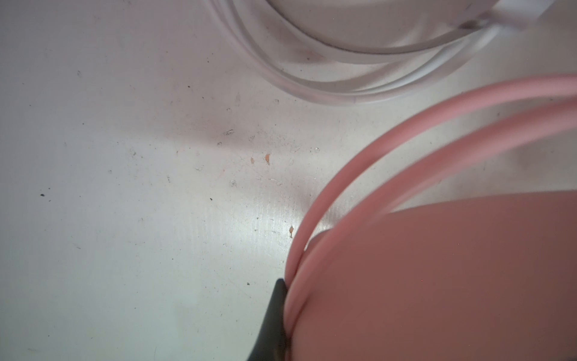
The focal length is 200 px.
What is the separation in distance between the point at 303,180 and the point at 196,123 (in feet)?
0.31

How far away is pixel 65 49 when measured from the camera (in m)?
0.14

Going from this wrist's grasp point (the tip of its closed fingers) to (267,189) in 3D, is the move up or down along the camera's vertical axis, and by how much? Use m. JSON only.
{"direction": "up", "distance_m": 0.042}

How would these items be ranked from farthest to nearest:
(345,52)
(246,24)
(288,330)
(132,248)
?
(132,248)
(246,24)
(345,52)
(288,330)

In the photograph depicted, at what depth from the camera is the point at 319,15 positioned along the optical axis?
0.14 m

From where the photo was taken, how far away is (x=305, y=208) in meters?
0.17

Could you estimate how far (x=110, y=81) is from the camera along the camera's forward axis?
149 millimetres

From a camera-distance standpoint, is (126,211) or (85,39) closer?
(85,39)

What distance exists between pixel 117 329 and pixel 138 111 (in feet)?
0.71

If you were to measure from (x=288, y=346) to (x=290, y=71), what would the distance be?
0.15 metres

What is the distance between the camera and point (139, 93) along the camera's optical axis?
0.496ft

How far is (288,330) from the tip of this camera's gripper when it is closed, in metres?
0.03

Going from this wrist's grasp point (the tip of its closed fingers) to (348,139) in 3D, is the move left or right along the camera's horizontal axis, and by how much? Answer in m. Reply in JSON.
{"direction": "right", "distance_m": 0.046}

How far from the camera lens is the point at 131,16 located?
138mm

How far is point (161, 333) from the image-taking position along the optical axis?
0.21 m

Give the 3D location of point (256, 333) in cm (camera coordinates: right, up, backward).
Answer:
(-3.5, -15.2, -21.1)

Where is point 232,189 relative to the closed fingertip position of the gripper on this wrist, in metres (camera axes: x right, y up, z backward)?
(-0.047, 0.042, -0.075)

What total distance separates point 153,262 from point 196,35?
0.19 m

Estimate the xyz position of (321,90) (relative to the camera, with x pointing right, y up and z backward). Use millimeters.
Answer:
(23, 59, -147)

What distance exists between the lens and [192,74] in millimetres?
147

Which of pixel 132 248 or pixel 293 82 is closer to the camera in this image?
pixel 293 82

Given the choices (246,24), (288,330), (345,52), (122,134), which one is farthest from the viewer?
(122,134)

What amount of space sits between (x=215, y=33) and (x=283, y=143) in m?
0.08

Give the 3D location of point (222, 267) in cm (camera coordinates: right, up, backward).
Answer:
(-6.3, -8.0, -19.0)

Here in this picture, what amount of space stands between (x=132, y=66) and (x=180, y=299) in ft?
0.65

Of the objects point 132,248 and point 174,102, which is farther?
point 132,248

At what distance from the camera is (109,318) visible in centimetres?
20.9
